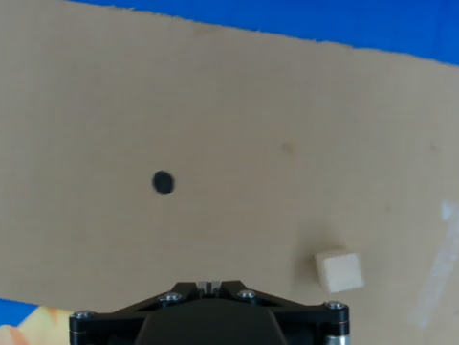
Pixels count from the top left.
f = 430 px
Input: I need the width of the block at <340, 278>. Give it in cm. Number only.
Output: 3.6
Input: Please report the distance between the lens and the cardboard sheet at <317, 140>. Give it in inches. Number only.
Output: 16.0
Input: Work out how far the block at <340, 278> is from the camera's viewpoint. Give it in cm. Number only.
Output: 38.4
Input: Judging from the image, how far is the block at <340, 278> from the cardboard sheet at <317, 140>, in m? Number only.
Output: 0.127
